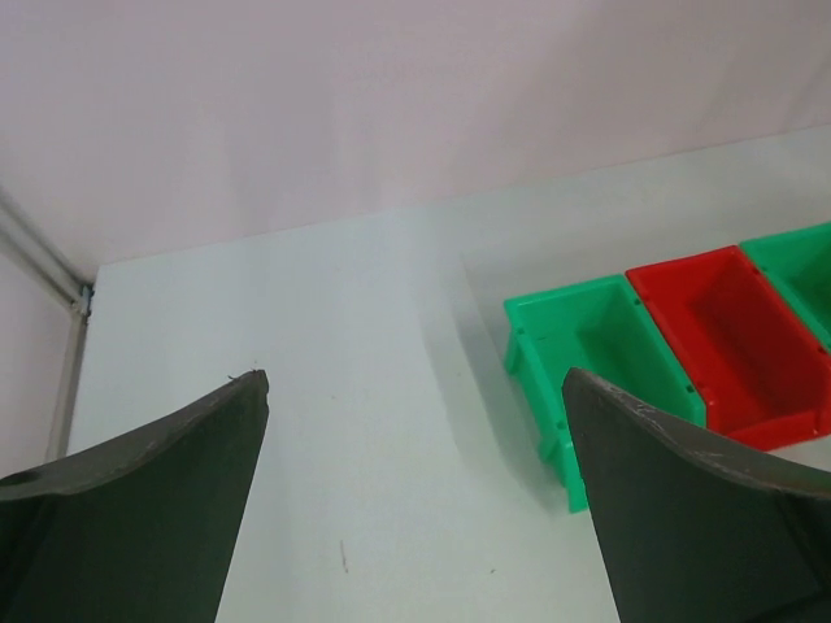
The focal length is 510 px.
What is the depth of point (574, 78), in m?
0.546
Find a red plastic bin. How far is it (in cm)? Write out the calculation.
Location: (757, 366)
Endpoints: (696, 255), (795, 441)
Size in the image = √((795 - 696)² + (441 - 255)²) = 211 px
Real size ≈ 18.3 cm
Distance = focal length · real size / size in the image = 510 · 18.3 / 211 = 44.2 cm
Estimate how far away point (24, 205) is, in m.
0.520
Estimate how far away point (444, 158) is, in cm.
59.8
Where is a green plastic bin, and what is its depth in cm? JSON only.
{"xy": [592, 325], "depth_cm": 52.6}
